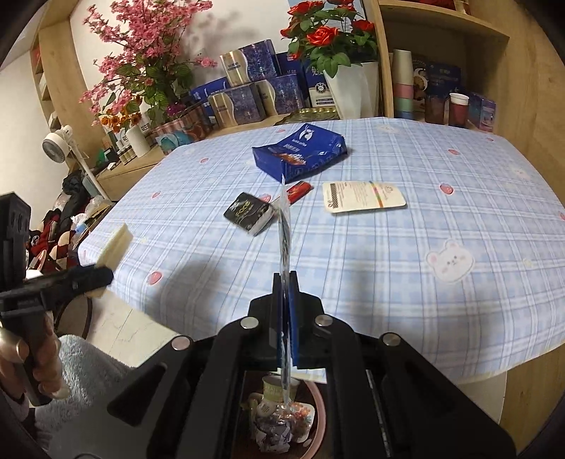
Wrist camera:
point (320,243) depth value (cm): 25.5
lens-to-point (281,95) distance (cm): 74.3
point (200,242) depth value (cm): 30.6
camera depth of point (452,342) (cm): 13.0
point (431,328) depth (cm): 14.8
